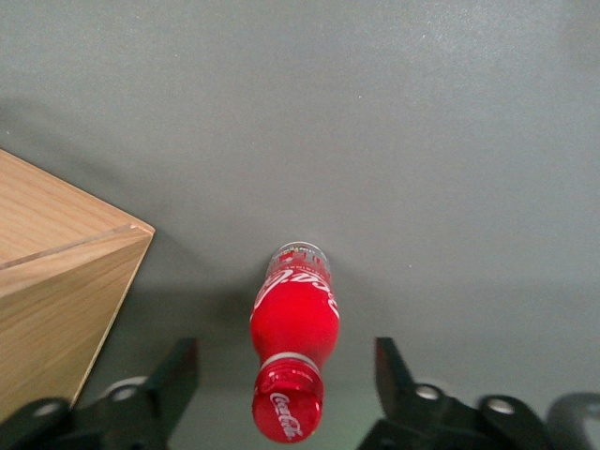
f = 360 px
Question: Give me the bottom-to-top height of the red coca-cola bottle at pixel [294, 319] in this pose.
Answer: approx. 18.4 centimetres

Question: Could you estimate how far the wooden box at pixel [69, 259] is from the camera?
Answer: approx. 19.6 centimetres

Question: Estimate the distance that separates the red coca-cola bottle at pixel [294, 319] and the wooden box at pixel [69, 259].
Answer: approx. 12.7 centimetres

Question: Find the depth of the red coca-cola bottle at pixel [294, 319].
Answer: approx. 18.3 centimetres

